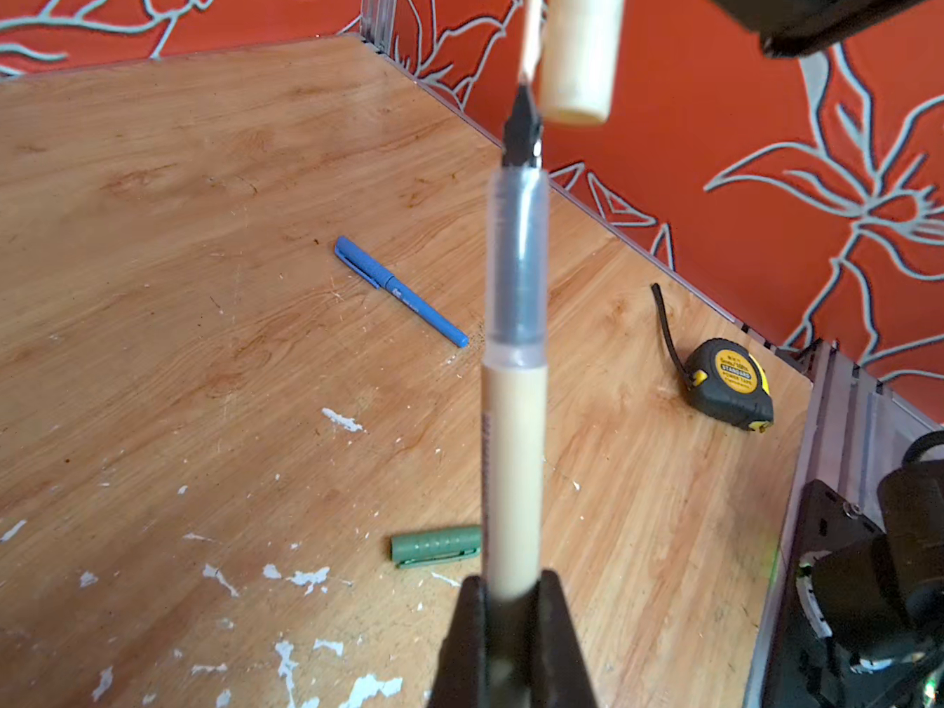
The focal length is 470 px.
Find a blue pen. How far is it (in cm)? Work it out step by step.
Position in the image: (358, 259)
Edge pixels: (335, 243), (467, 345)
Apparent size = √((467 − 335)² + (345 − 243)²) = 167 px
Physical size ≈ 13.7 cm
Distance from the camera = focal length × physical size / apparent size = 470 × 13.7 / 167 = 38.6 cm
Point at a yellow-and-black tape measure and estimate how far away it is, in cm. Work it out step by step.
Position in the image: (726, 391)
Edge pixels: (684, 392), (723, 338)
Apparent size = √((723 − 684)² + (392 − 338)²) = 67 px
Physical size ≈ 6.1 cm
Distance from the camera = focal length × physical size / apparent size = 470 × 6.1 / 67 = 42.8 cm
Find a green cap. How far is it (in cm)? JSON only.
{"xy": [456, 543], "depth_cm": 27.8}
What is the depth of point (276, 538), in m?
0.260
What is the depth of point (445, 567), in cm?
27.9
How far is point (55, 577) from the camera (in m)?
0.223
